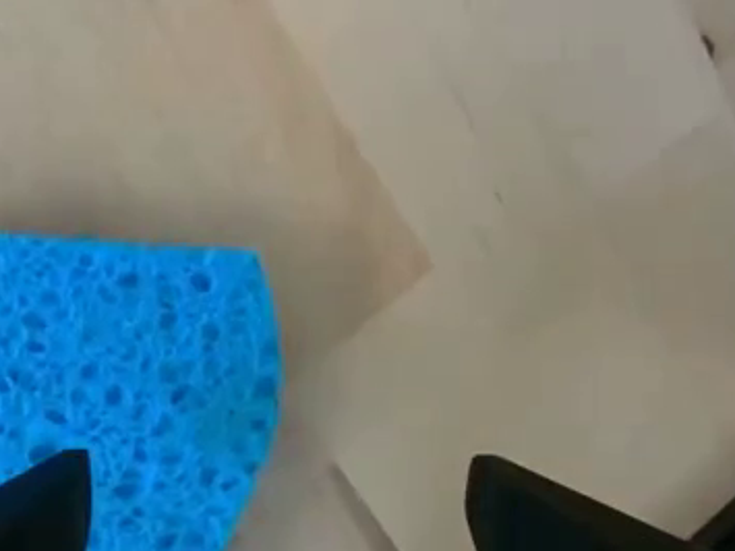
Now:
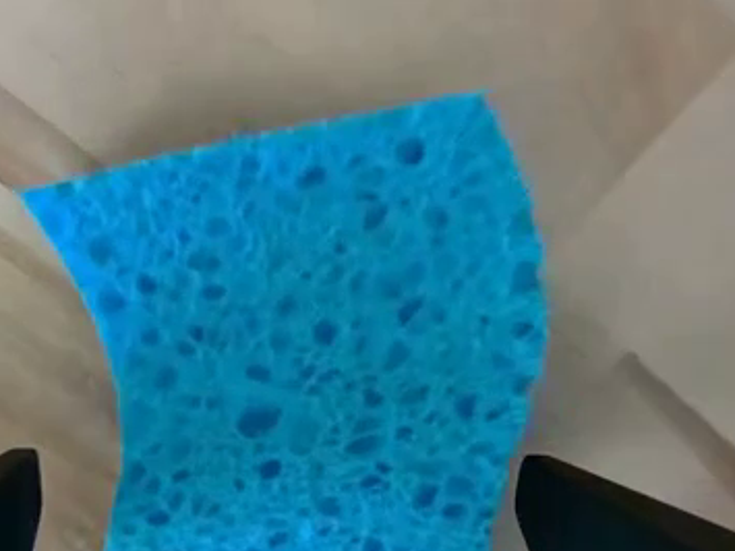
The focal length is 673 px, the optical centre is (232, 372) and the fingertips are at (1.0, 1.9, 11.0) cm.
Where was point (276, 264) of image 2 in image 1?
[88, 336]
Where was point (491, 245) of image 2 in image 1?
[245, 359]
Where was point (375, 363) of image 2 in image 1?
[147, 428]
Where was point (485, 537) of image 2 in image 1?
out of view
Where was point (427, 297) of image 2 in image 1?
[194, 386]
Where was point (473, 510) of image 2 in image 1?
out of view
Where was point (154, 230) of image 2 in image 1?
[0, 289]
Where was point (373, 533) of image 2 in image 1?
out of view
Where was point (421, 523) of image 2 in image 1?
out of view
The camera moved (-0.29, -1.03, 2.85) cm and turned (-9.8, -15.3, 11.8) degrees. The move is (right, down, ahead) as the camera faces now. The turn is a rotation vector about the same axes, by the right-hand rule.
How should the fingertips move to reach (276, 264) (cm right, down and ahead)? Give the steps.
Match in image 1: (88, 336)
Lens distortion: small
Without the rotation = (88, 336) rotated by (9.8, 15.3, -11.8) degrees = (252, 233)
Disparity in y = 233 - 264 = -31 px
Pixels from centre = 233 - 372 = -139 px
Depth = (focal length * move down - pixels from centre * move ahead) / disparity = (673 * (-1.03) - (-139) * 2.85) / (-31) = (-693.19 - (-396.15)) / (-31) = -297.04 / (-31) = 9.6 cm
Right of the camera = (x - centre x) * depth / focal length = (276 - 232) * 9.6 / 673 = 0.6 cm
Down from the camera = (y - centre y) * depth / focal length = (264 - 372) * 9.6 / 673 = -1.5 cm
From the fingertips = (right, down, depth) - fingertips = (0.6, -1.5, 9.6) - (1.0, 1.9, 11.0) = (-0.4, -3.4, -1.4) cm
Is that point where the fingertips would close? no
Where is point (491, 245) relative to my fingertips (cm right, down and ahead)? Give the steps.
Match in image 1: (245, 359)
Lens distortion: small
Without the rotation = (245, 359) rotated by (9.8, 15.3, -11.8) degrees = (416, 218)
Disparity in x = 416 - 491 = -75 px
Pixels from centre = 416 - 232 = 184 px
Depth = (focal length * move right - pixels from centre * move ahead) / disparity = (673 * (-0.29) - 184 * 2.85) / (-75) = (-195.17 - 524.4) / (-75) = -719.57 / (-75) = 9.6 cm
Right of the camera = (x - centre x) * depth / focal length = (491 - 232) * 9.6 / 673 = 3.7 cm
Down from the camera = (y - centre y) * depth / focal length = (245 - 372) * 9.6 / 673 = -1.8 cm
From the fingertips = (right, down, depth) - fingertips = (3.7, -1.8, 9.6) - (1.0, 1.9, 11.0) = (2.7, -3.7, -1.4) cm
Is that point where the fingertips would close? no
